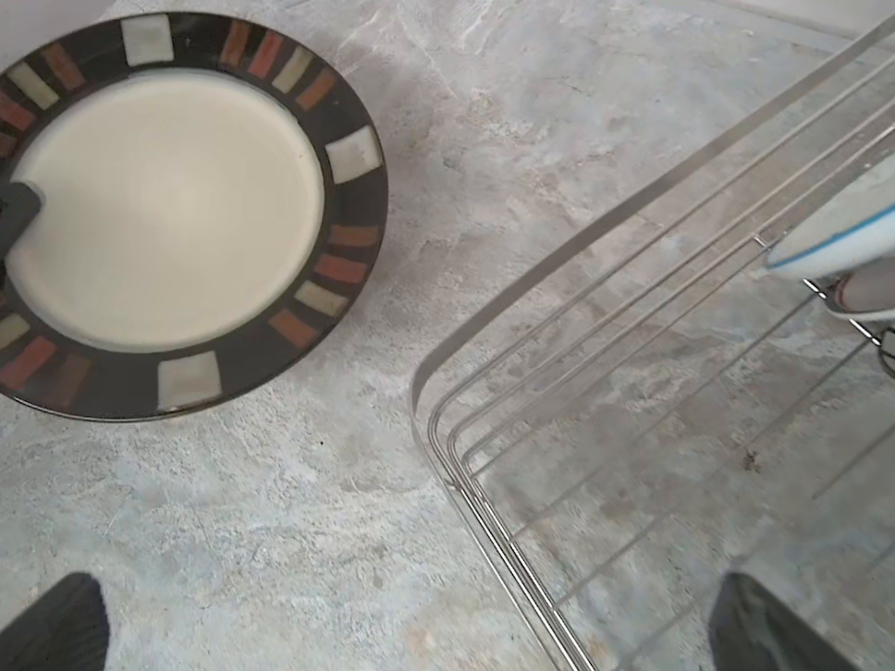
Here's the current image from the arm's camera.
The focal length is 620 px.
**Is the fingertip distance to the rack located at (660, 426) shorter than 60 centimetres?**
yep

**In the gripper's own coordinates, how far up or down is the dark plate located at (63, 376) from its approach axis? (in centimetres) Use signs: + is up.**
-7.9

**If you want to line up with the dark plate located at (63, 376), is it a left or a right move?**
left

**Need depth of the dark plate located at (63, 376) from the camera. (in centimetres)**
27.3

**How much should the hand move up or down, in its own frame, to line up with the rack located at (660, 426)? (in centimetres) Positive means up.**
-12.8

